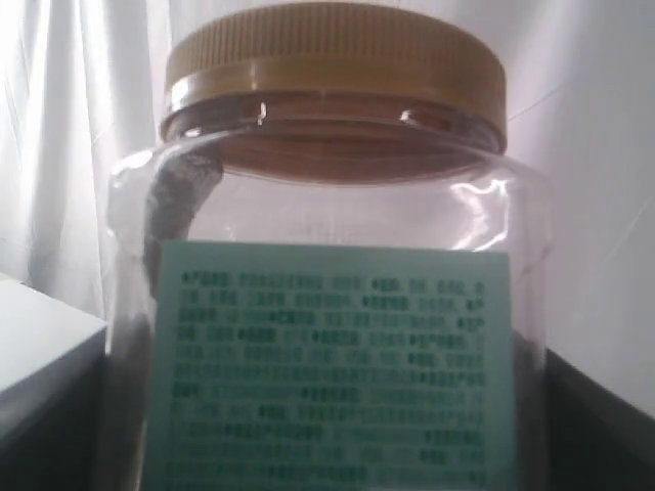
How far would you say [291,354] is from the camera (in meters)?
0.074

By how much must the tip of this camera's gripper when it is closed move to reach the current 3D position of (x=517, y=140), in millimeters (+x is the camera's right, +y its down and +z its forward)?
(227, -130, 481)

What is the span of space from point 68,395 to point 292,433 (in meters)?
0.037

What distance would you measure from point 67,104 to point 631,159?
3.340ft

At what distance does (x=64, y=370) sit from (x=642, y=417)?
0.096m

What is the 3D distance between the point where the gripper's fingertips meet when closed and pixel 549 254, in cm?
55.6

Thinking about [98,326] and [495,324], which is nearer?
[495,324]

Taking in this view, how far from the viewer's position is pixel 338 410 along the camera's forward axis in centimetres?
7.3

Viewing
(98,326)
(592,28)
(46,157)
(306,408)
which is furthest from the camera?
(46,157)

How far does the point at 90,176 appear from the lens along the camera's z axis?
1.055m

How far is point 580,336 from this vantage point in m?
0.609

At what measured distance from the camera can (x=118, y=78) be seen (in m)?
0.976

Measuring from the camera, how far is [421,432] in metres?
0.073

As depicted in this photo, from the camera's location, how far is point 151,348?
7.5cm

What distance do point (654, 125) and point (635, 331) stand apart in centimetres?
23.1

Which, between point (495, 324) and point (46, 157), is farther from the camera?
point (46, 157)

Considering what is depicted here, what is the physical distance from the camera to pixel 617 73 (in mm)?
536

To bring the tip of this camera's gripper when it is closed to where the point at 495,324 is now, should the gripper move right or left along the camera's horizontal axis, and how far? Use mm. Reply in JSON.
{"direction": "right", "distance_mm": 26}

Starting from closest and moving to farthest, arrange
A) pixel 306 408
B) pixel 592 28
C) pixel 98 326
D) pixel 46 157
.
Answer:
pixel 306 408 < pixel 592 28 < pixel 98 326 < pixel 46 157

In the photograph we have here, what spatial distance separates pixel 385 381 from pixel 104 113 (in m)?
1.065

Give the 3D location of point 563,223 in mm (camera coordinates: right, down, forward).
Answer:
(276, 0, 593)

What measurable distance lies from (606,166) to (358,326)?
0.577 m

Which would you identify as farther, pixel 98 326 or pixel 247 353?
pixel 98 326

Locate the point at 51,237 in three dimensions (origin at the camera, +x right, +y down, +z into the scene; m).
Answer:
(-0.626, 0.033, 1.159)

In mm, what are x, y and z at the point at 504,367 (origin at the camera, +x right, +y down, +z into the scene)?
(27, 22, 76)

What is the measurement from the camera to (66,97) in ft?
3.452

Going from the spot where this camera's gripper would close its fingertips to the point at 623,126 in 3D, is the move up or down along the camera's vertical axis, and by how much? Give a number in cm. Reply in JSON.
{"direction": "up", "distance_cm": 13.6}
